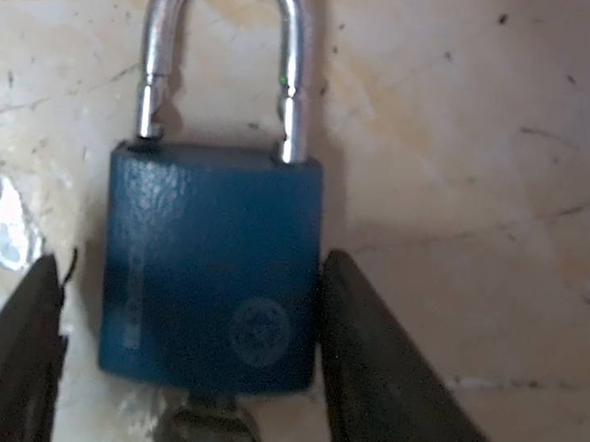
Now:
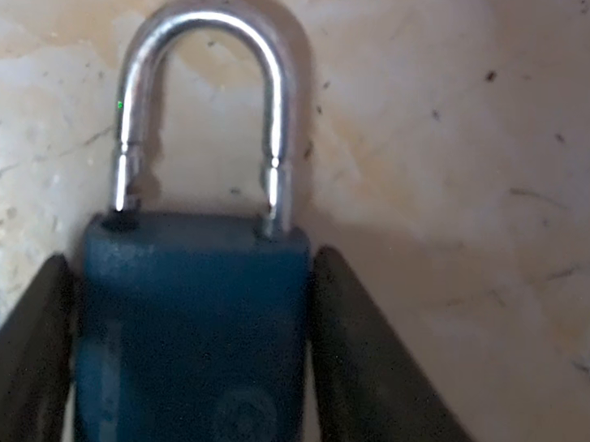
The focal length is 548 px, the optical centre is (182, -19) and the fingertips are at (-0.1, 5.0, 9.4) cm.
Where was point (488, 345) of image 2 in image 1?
[497, 278]
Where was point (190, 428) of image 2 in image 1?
[208, 334]
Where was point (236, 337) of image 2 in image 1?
[252, 253]
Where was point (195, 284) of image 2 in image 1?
[214, 202]
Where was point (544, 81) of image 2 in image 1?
[556, 24]
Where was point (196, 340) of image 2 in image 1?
[215, 253]
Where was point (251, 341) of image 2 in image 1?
[266, 257]
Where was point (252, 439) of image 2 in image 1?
[267, 347]
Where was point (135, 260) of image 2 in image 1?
[157, 182]
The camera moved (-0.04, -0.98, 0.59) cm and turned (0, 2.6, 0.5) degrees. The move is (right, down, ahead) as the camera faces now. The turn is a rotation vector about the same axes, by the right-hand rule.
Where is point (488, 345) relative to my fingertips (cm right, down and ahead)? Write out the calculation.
Match in image 1: (497, 278)
Lens distortion: small
Without the rotation = (497, 278) rotated by (0, -2.6, -0.5) degrees = (467, 268)
Disparity in y = 268 - 345 = -77 px
Pixels from centre = 268 - (-19) = 287 px
Depth = (focal length * move down - pixels from centre * move ahead) / disparity = (548 * (-0.98) - 287 * 0.59) / (-77) = (-537.04 - 169.33) / (-77) = -706.37 / (-77) = 9.2 cm
Right of the camera ≈ 5.1 cm
Down from the camera ≈ 5.7 cm
From the fingertips = (right, down, depth) - fingertips = (5.1, 5.7, 9.2) - (-0.1, 5.0, 9.4) = (5.2, 0.7, -0.2) cm
Would the fingertips close on that exact spot? no
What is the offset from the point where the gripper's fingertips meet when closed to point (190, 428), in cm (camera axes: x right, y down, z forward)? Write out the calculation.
Match in image 1: (208, 334)
Lens distortion: small
Without the rotation = (208, 334) rotated by (0, -2.6, -0.5) degrees = (186, 333)
Disparity in y = 333 - 428 = -95 px
Pixels from centre = 333 - (-19) = 352 px
Depth = (focal length * move down - pixels from centre * move ahead) / disparity = (548 * (-0.98) - 352 * 0.59) / (-95) = (-537.04 - 207.68) / (-95) = -744.72 / (-95) = 7.8 cm
Right of the camera ≈ 0.1 cm
Down from the camera ≈ 6.0 cm
From the fingertips = (right, down, depth) - fingertips = (0.1, 6.0, 7.8) - (-0.1, 5.0, 9.4) = (0.2, 1.0, -1.6) cm
Would the fingertips close on that exact spot? yes
